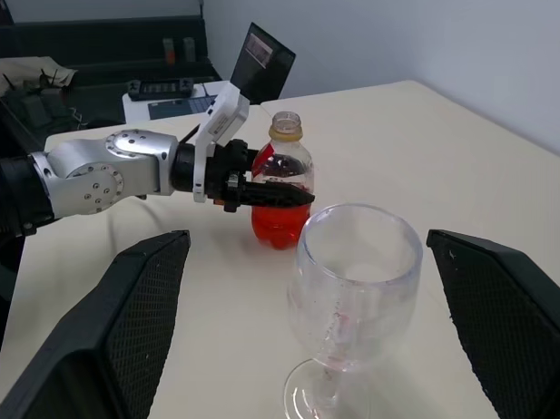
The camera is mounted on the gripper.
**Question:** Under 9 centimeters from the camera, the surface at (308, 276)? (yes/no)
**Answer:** No.

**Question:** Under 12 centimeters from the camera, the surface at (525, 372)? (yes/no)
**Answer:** Yes.

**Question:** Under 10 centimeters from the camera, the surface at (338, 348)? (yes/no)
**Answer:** No.

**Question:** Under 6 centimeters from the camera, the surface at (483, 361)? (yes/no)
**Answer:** No.

